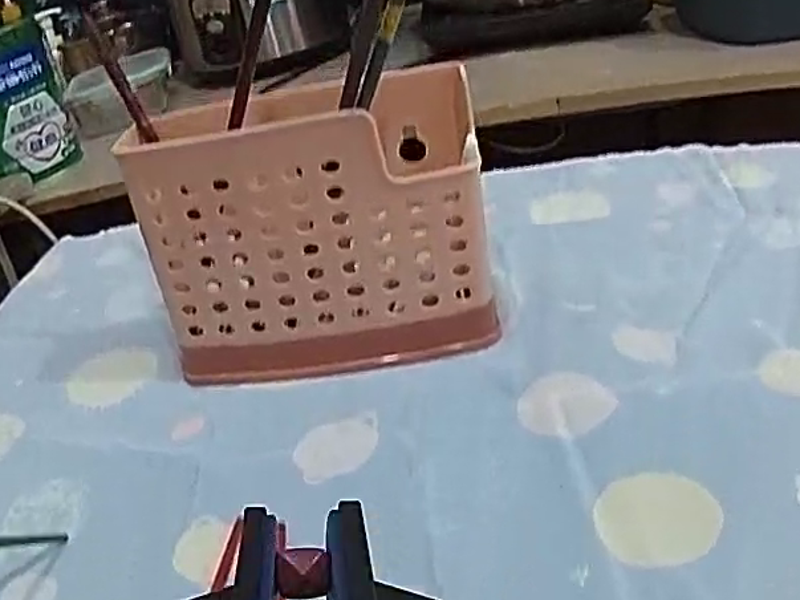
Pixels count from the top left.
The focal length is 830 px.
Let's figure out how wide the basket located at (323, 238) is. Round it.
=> roughly 18 centimeters
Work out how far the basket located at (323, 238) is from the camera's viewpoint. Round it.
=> roughly 42 centimeters
